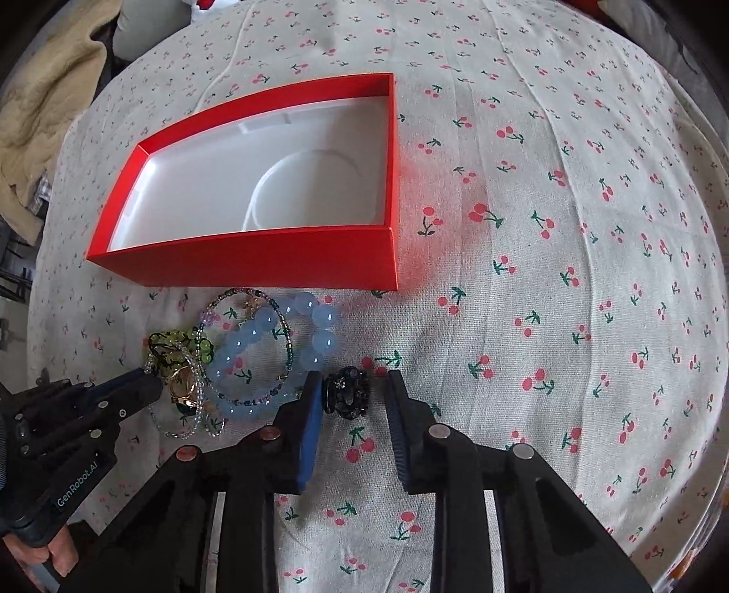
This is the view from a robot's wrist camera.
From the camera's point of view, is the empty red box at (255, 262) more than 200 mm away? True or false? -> False.
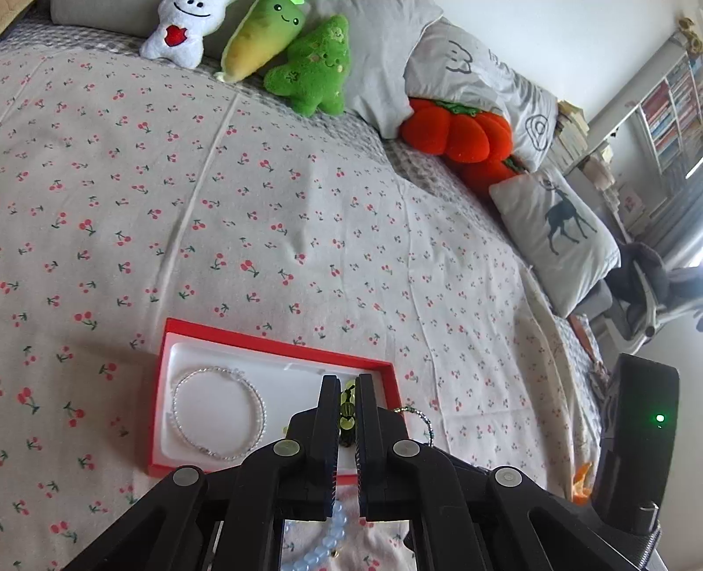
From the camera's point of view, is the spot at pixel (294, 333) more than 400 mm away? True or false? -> False.
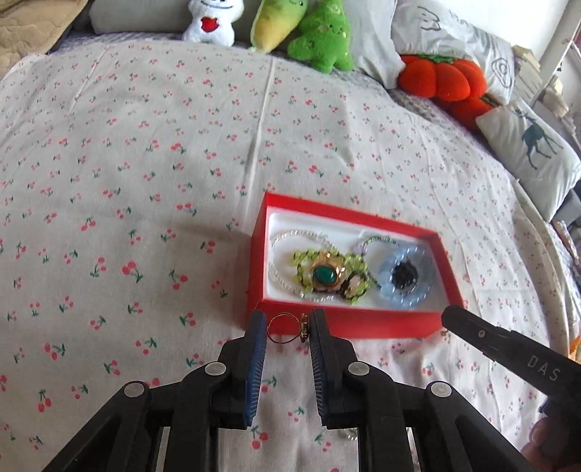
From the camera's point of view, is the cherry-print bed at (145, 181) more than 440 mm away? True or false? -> False.
